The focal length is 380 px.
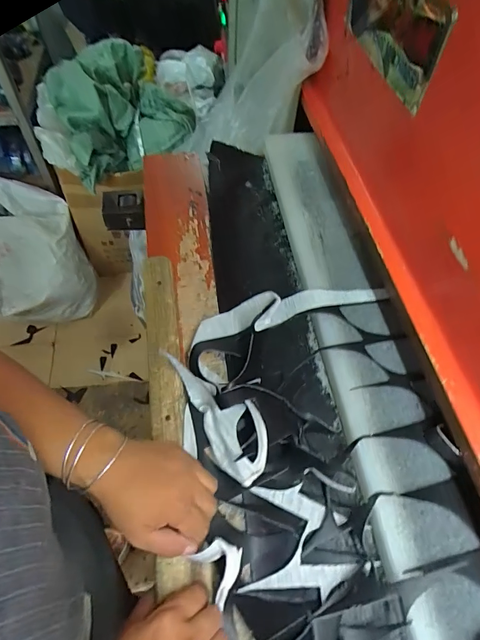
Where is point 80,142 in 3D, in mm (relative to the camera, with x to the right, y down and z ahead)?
(-477, -530, 1130)

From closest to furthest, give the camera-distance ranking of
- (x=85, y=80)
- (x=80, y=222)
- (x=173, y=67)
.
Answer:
(x=85, y=80), (x=173, y=67), (x=80, y=222)

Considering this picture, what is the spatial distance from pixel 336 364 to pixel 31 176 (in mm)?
1426

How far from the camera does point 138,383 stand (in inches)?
59.78

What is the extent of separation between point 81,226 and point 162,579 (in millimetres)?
1371

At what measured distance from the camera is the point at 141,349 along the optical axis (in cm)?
160.1

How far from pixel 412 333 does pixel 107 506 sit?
1.379ft

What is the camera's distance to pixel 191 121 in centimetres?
125.1

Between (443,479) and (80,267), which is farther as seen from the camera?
(80,267)

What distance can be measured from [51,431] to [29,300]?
4.051 feet

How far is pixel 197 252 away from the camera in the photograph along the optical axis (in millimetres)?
613

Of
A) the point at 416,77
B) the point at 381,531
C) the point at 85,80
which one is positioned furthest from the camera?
the point at 85,80

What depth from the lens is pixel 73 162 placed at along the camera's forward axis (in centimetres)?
115.3

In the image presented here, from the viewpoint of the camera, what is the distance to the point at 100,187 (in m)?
1.28

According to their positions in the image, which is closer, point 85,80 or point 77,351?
point 85,80

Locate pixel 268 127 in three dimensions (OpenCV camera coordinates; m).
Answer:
(0.053, -0.362, 0.710)

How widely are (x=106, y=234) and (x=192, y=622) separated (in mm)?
1405

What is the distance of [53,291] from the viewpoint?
4.685 ft

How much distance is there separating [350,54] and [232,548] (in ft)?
2.15

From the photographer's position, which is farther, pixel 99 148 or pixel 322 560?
pixel 99 148

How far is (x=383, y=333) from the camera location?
0.53 metres

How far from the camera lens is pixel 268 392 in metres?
0.47

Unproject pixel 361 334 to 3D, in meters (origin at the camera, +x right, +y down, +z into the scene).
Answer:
(0.169, 0.021, 0.524)
